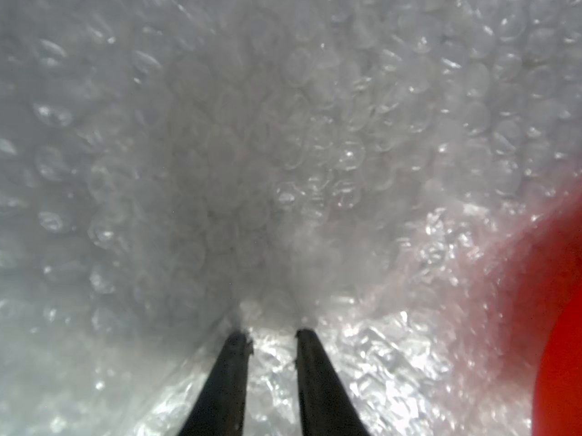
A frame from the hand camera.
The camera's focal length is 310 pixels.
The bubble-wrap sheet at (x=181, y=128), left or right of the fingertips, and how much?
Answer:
Left: 2.4 cm.
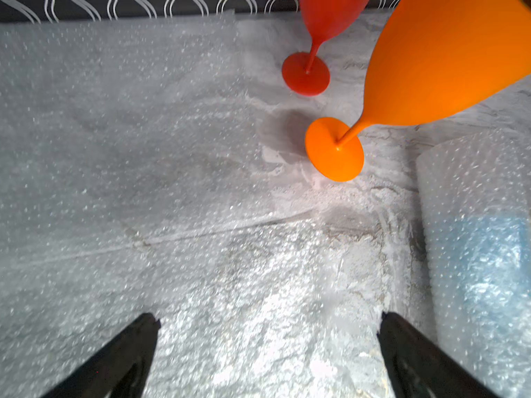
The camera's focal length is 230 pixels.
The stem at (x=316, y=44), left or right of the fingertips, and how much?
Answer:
Right: 5.8 cm.
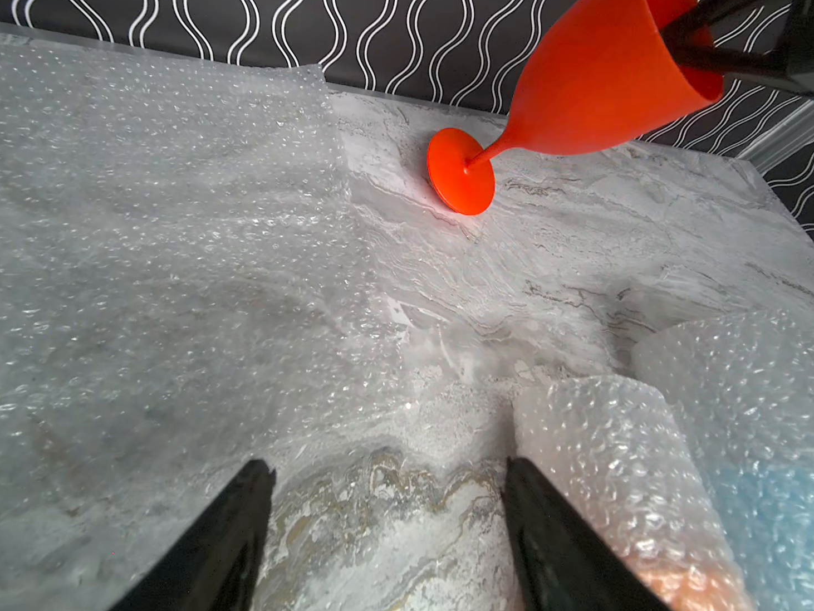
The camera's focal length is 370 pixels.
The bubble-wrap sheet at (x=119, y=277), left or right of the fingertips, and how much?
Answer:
Left: 16.1 cm.
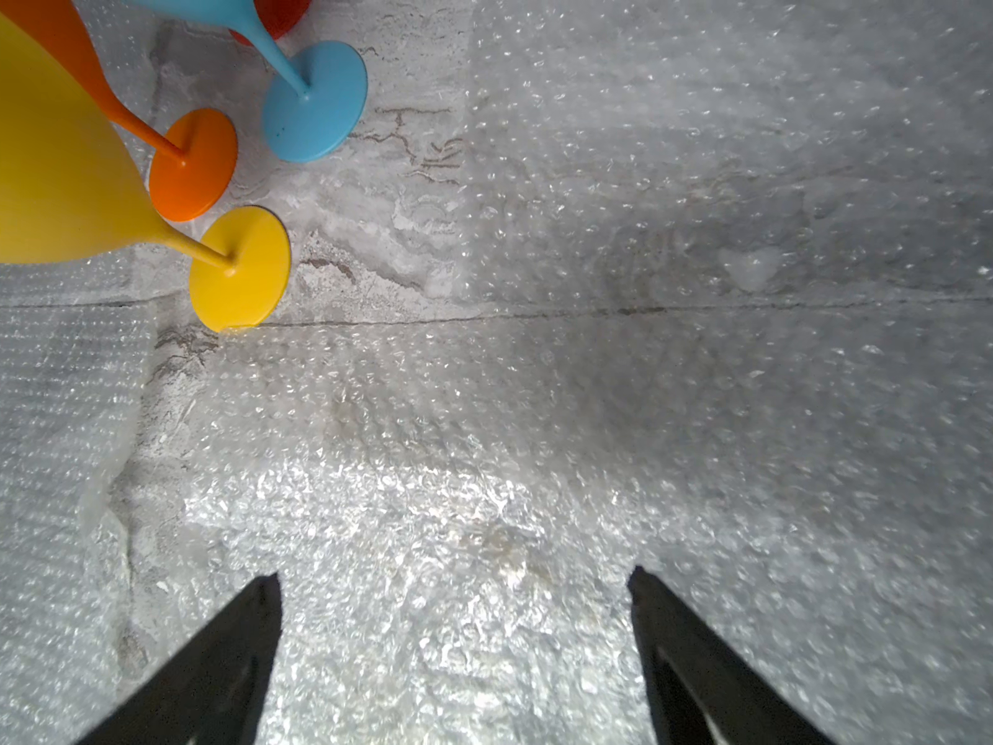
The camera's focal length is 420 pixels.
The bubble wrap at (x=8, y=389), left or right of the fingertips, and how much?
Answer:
Left: 32.8 cm.
